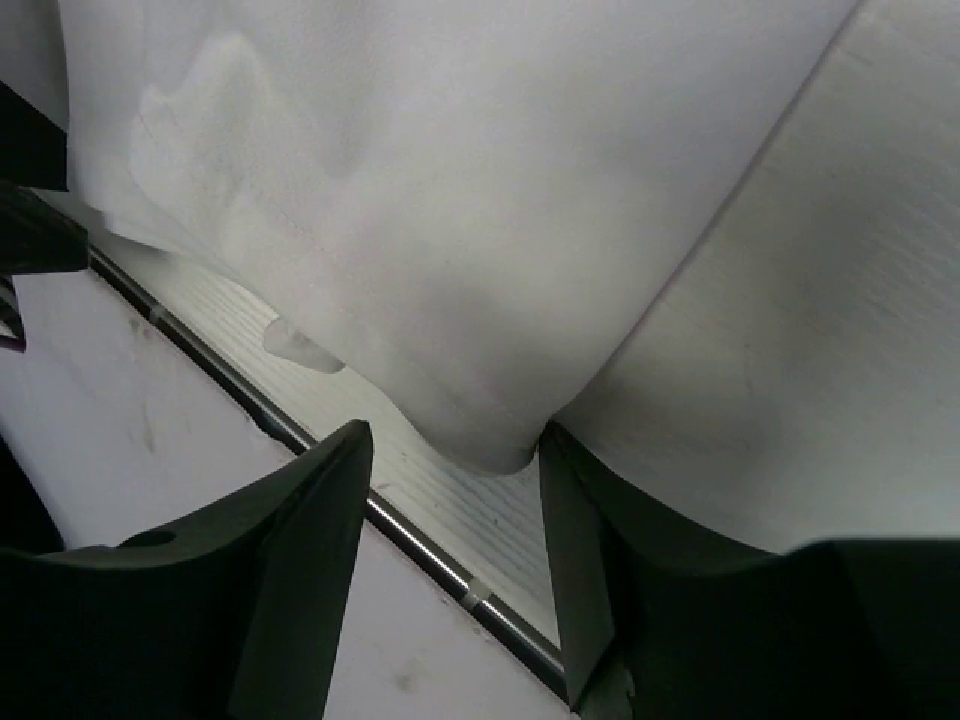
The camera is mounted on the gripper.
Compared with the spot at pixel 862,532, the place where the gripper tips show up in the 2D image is higher.
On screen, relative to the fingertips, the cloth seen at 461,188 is higher.
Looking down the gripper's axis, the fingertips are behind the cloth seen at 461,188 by 3 centimeters.
